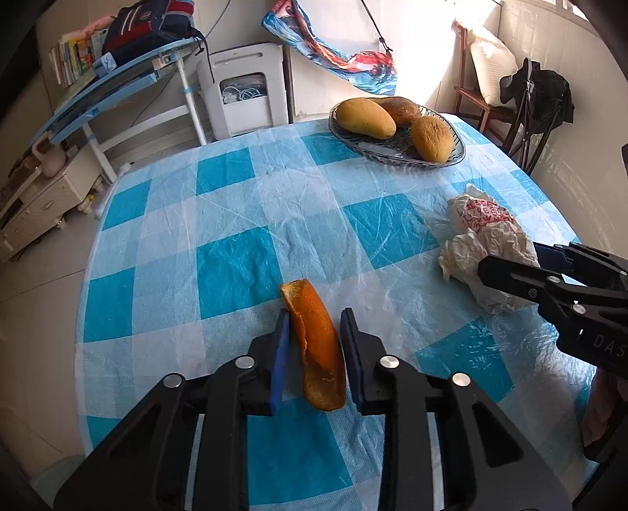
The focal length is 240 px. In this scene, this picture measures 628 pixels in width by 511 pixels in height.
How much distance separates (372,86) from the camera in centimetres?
87.1

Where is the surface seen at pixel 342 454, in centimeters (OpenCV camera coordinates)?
(1.4, 9.6, 8.7)

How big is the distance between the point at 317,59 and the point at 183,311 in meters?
1.022

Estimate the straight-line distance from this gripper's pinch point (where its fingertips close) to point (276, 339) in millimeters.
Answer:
39

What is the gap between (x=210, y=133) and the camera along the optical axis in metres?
1.034

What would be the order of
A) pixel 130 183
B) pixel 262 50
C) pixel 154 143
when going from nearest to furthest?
pixel 130 183
pixel 262 50
pixel 154 143

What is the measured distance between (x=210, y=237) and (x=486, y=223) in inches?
7.49

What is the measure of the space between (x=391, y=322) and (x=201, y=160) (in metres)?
0.230

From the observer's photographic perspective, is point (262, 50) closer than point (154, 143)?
Yes

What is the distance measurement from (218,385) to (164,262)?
12.3 centimetres

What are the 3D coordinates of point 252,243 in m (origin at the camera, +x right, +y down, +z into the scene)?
(-0.040, -0.008, 0.159)

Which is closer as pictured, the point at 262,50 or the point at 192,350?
the point at 192,350

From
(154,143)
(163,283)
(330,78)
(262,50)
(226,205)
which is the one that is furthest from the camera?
(154,143)

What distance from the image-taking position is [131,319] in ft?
0.416

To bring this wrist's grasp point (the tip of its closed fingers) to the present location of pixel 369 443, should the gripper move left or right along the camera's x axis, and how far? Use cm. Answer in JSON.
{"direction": "right", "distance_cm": 2.8}

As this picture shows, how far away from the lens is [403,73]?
0.861 m

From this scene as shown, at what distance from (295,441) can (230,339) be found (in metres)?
0.065

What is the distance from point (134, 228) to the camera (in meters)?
0.172

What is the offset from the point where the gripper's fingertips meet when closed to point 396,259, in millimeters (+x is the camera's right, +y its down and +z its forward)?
(54, -32, 19)

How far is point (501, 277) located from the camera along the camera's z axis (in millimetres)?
102

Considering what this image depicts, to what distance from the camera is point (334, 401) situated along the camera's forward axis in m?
0.093

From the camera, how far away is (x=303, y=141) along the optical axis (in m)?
0.230

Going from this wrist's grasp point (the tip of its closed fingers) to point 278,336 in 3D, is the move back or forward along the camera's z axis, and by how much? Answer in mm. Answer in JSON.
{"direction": "back", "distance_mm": 34}

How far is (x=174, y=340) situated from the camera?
12.1cm

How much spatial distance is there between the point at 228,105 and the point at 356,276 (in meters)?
1.055

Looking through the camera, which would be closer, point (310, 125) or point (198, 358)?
point (198, 358)

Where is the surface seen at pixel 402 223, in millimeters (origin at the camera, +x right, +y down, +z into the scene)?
(65, -23, 167)
